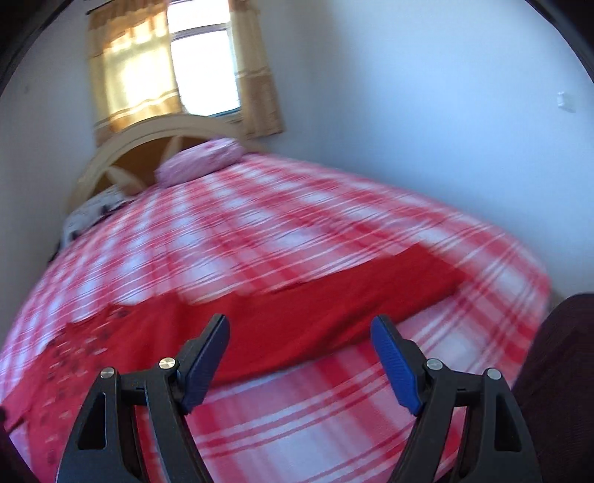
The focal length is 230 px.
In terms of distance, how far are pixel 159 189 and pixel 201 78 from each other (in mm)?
1012

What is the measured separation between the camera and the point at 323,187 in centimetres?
62.5

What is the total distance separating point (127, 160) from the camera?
122.0 centimetres

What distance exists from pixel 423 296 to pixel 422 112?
1.24m

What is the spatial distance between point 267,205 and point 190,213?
10.45 inches

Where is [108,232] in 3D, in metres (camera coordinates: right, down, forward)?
(-0.816, -0.098, 0.721)

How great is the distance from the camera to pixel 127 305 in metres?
0.32

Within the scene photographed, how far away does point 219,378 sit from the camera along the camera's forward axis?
186 mm

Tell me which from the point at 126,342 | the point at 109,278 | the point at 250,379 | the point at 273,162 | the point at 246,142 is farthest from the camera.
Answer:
the point at 246,142

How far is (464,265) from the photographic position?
273mm

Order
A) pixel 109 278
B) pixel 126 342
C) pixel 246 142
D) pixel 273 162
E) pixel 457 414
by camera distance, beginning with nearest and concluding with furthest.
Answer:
1. pixel 457 414
2. pixel 126 342
3. pixel 109 278
4. pixel 273 162
5. pixel 246 142

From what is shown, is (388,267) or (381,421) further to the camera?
(388,267)

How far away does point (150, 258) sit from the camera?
0.46 metres

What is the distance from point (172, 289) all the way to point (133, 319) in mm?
88

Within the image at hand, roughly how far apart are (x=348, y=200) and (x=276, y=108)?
4.877 feet

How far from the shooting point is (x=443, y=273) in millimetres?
261

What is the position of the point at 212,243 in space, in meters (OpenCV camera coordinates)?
(-0.180, -0.025, 0.452)

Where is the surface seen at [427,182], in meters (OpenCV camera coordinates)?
(0.769, -0.438, 1.156)

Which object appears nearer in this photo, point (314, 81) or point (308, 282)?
point (308, 282)

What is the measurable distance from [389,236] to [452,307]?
17.6 centimetres

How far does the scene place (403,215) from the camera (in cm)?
42.6

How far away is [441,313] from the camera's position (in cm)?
21.7
